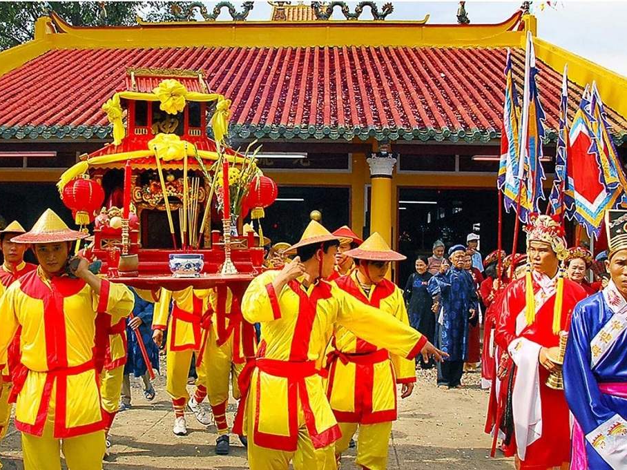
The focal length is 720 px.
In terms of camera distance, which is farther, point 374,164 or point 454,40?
point 454,40

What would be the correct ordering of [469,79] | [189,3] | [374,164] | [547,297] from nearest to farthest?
[547,297] < [374,164] < [469,79] < [189,3]

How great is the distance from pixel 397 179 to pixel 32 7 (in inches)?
624

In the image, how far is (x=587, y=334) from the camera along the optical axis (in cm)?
362

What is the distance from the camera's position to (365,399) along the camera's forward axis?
4.82 meters

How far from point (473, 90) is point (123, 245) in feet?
25.9

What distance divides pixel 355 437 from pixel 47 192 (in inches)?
302

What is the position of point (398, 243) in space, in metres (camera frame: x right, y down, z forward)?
(1.49, 0.15, 12.71)

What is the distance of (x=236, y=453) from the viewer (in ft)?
20.4

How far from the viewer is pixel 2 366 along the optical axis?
4369 millimetres

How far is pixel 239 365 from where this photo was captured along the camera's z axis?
6440 mm

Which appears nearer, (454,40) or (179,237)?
(179,237)

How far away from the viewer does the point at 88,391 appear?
153 inches

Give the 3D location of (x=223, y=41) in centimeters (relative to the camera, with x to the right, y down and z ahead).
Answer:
(-184, -395, 1470)

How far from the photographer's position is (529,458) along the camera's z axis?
15.5 feet

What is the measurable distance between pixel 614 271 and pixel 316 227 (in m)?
1.56

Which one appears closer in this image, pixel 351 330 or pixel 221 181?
pixel 351 330

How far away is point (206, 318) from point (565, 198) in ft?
10.6

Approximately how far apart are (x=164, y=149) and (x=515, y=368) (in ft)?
10.4

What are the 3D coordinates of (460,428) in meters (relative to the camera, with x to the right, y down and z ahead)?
(1.45, 1.90, 7.16)

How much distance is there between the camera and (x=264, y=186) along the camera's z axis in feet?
21.3

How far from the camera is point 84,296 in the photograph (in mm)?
3989

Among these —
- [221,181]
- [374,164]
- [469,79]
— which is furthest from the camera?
[469,79]
